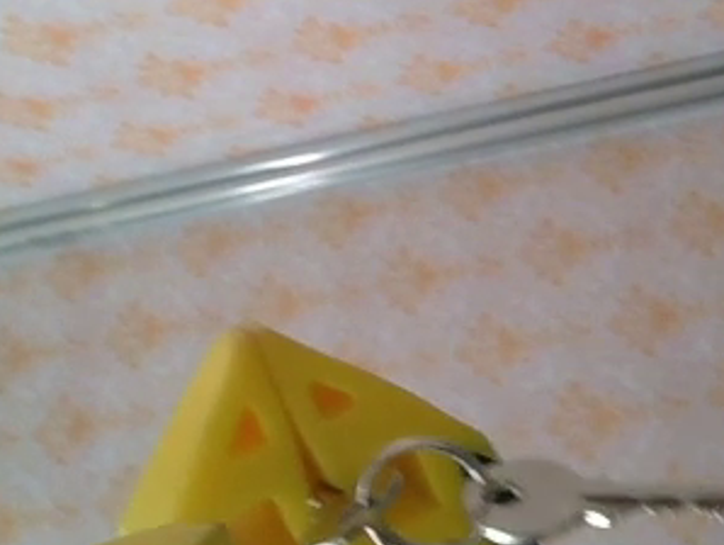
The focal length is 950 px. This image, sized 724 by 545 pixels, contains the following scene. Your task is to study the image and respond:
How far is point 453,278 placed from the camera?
78.9cm

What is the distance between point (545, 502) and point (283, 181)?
28.75 inches

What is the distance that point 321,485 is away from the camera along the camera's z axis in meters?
0.132

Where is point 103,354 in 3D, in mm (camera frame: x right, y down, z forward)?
(-219, 69, 875)

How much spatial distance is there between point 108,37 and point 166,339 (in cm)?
27.3

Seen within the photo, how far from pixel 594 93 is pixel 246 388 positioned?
2.280 feet

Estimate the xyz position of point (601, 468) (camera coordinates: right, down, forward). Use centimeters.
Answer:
(17.8, 14.5, 69.6)

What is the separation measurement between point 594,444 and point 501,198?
0.221 meters

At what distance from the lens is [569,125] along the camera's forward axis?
78.5cm

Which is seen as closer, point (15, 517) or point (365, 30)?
point (365, 30)

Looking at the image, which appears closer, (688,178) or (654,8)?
(654,8)

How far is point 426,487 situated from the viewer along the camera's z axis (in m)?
0.135

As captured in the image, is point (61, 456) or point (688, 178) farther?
point (61, 456)

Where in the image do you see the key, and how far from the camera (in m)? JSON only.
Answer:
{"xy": [555, 497], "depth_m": 0.139}

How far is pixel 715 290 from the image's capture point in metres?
0.713

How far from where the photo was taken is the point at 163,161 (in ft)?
2.818

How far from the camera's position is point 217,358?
0.141 metres

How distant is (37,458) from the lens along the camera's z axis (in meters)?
0.861
